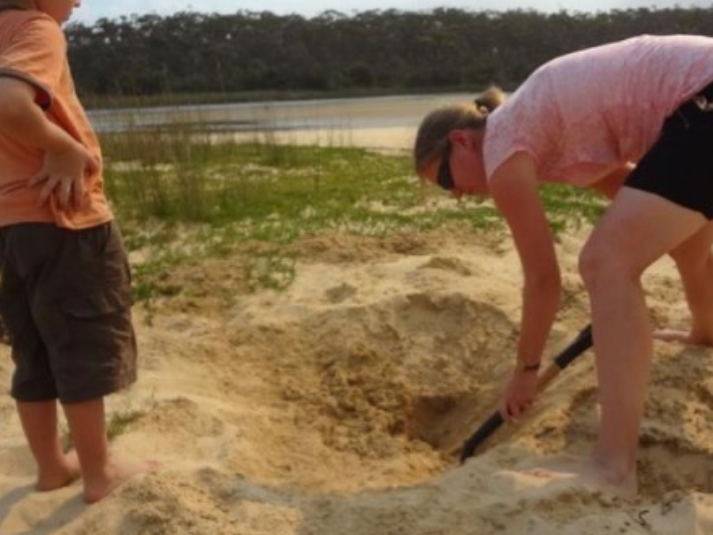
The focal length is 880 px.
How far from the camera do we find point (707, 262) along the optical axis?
311 centimetres

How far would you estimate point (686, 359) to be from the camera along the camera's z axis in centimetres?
308

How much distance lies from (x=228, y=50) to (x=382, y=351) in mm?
55837

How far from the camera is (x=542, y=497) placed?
2.19m

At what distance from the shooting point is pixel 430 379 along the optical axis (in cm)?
351

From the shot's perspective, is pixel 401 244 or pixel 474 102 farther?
pixel 401 244

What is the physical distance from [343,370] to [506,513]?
1.41 meters

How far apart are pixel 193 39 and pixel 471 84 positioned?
17.8m

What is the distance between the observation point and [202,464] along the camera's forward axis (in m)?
2.56

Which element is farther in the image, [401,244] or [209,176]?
[209,176]

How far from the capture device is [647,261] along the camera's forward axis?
2276 millimetres

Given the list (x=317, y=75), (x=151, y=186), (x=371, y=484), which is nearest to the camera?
(x=371, y=484)

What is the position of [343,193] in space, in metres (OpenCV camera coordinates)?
(-0.11, -0.64, 7.52)

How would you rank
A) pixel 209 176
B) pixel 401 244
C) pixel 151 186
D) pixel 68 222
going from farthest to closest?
pixel 209 176, pixel 151 186, pixel 401 244, pixel 68 222

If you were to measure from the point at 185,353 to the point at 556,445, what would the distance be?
5.26 ft

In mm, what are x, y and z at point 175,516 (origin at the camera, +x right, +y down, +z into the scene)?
(-444, 613, 2210)

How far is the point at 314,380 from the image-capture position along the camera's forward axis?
343 centimetres

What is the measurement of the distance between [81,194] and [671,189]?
4.90ft

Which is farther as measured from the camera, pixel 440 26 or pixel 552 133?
pixel 440 26

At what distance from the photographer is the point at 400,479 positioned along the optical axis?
2.69 metres

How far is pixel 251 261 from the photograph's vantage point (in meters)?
4.86

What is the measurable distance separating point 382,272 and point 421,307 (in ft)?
1.99

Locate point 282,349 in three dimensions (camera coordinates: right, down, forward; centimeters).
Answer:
(-30, 34, 366)
